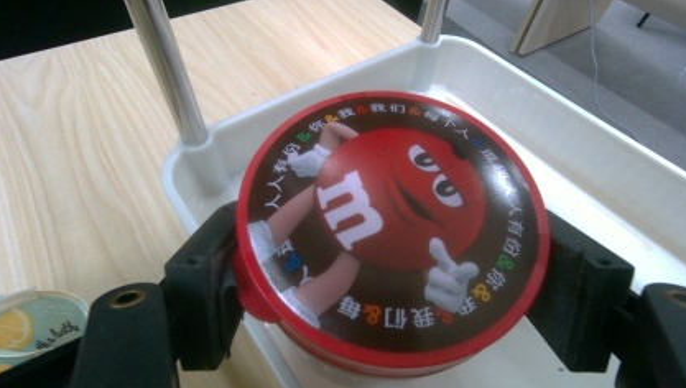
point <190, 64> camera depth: 32 cm
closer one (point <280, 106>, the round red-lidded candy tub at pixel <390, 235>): the round red-lidded candy tub at pixel <390, 235>
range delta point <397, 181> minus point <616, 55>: -138 cm
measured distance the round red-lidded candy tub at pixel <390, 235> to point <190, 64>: 31 cm
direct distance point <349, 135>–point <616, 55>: 186 cm
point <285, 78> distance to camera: 31 cm
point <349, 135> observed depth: 9 cm
